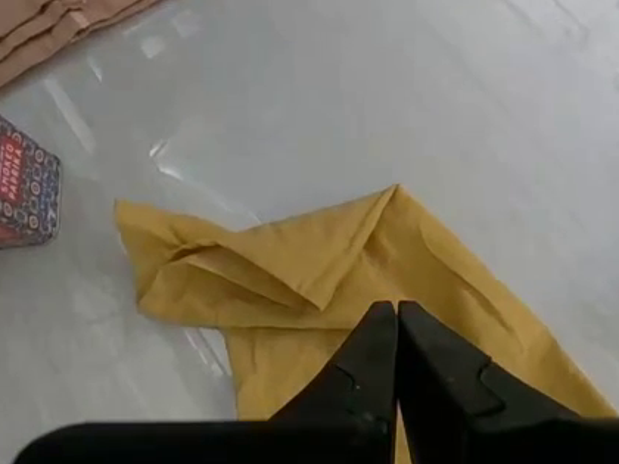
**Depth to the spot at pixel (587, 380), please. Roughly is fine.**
10 in.

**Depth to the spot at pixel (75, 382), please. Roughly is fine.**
12 in.

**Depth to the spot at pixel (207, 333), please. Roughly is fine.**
12 in.

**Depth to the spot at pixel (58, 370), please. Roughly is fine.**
12 in.

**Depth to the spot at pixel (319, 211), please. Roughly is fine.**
12 in.

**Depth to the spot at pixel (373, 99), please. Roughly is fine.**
14 in.

